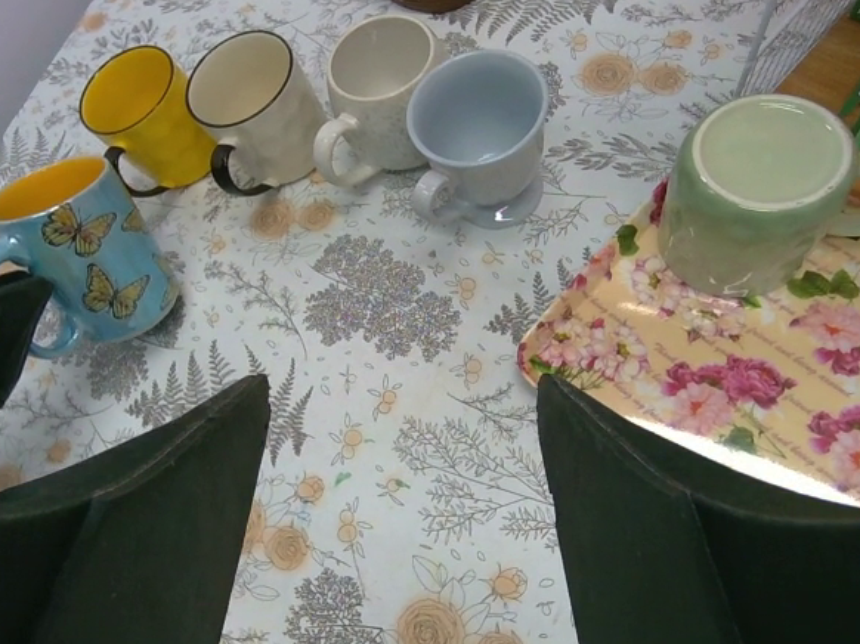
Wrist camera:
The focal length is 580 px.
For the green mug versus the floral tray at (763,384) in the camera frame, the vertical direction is up.
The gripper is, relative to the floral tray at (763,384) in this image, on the left.
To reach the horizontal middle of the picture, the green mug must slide left.
